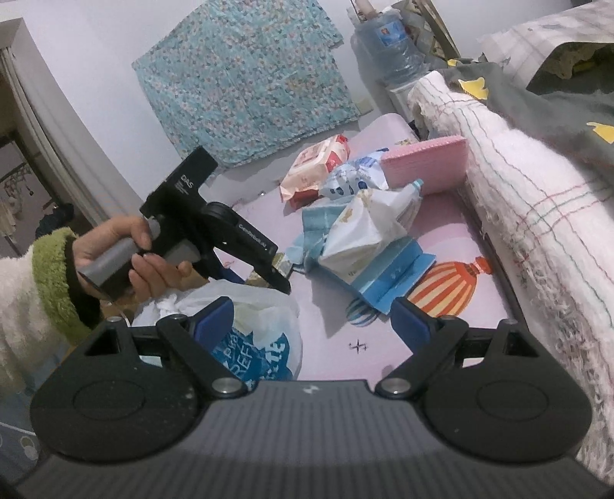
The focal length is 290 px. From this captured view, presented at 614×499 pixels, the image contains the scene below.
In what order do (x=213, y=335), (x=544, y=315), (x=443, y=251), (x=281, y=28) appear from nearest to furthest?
(x=213, y=335) < (x=544, y=315) < (x=443, y=251) < (x=281, y=28)

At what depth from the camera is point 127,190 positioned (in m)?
1.60

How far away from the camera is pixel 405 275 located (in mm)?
243

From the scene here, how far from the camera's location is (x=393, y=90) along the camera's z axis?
1.28 m

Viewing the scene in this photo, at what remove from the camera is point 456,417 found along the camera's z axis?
0.04 m

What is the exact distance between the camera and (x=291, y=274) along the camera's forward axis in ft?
1.23

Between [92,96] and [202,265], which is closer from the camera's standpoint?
[202,265]

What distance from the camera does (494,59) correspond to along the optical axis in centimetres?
31.6

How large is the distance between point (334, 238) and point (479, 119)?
0.21m

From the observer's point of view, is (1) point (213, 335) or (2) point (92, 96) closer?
(1) point (213, 335)

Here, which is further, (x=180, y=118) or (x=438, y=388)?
(x=180, y=118)

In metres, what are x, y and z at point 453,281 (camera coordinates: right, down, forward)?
(0.119, 0.036, 0.219)

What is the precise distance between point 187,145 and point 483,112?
6.039 feet

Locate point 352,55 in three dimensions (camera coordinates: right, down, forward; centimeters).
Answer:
(23.8, -106.6, 141.4)

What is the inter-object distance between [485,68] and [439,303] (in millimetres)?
346

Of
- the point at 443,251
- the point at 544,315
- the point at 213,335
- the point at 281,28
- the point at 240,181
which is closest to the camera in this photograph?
the point at 213,335

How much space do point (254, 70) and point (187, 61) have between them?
0.46 m

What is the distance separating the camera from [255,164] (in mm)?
1808

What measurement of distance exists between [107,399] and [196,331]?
1.86 inches

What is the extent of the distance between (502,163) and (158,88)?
6.594 ft

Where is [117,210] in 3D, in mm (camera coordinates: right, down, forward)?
(-1325, -194, 1627)

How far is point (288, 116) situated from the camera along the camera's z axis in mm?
1627

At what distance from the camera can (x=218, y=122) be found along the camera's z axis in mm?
1644
